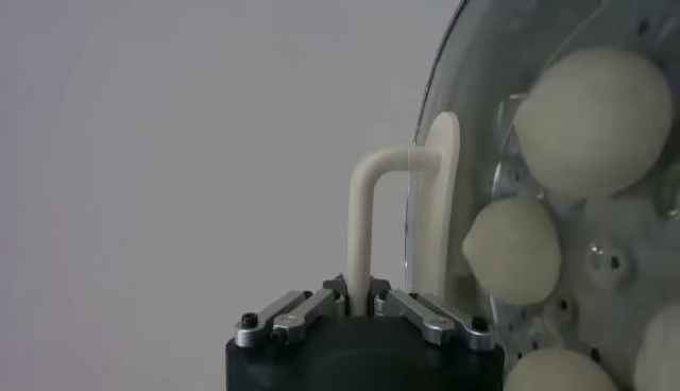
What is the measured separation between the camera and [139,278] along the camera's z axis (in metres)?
0.534

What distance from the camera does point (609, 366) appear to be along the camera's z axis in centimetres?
18.3

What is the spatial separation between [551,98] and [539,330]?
6.18 inches

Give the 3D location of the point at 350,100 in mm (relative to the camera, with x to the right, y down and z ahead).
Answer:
(12, -139, 502)

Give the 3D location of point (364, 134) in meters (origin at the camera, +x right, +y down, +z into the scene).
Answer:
(0.035, -0.093, 0.519)

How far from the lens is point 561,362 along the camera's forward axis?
190mm

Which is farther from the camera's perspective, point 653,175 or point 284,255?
point 284,255

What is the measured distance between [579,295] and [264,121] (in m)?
0.423

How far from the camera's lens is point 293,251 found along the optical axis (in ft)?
1.833

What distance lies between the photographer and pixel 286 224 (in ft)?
1.799

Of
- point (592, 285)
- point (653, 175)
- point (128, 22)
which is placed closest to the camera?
point (653, 175)

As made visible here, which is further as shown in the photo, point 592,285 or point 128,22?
point 128,22

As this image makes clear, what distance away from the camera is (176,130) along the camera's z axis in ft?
1.626

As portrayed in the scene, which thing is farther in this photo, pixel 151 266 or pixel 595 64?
pixel 151 266

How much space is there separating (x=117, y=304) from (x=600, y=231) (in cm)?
61.9

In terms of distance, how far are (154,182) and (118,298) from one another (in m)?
0.194

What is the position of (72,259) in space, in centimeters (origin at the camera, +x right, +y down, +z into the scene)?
(-40.3, 9.4, 51.8)

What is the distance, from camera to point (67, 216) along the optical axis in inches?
19.91

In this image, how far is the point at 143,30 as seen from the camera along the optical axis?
1.537 feet

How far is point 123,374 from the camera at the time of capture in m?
0.563

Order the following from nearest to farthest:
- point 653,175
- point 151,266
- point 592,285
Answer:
point 653,175, point 592,285, point 151,266

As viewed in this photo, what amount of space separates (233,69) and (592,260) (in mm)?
462

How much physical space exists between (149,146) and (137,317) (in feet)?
0.886
